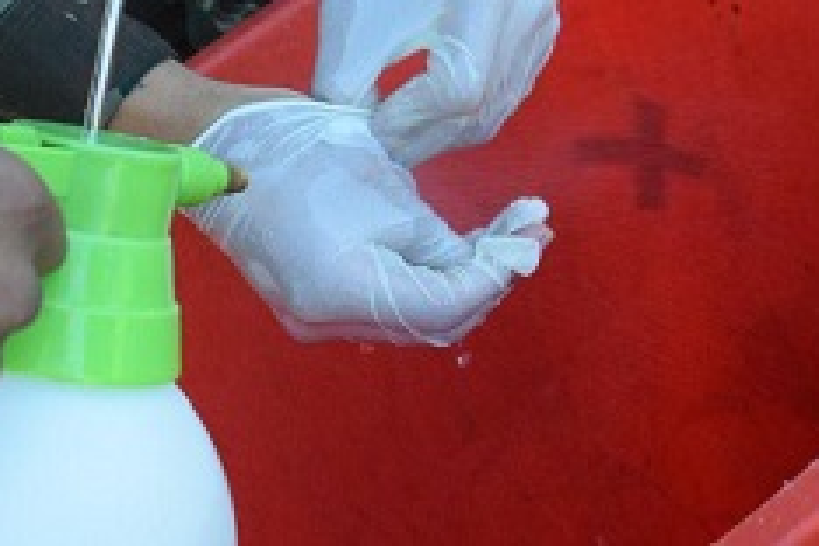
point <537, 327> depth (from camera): 153.1 centimeters
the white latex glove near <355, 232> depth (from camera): 128.5 centimeters
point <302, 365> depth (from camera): 146.6 centimeters
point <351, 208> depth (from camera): 129.0 centimeters
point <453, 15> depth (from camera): 136.7 centimeters
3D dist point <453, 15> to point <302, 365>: 18.5 centimeters
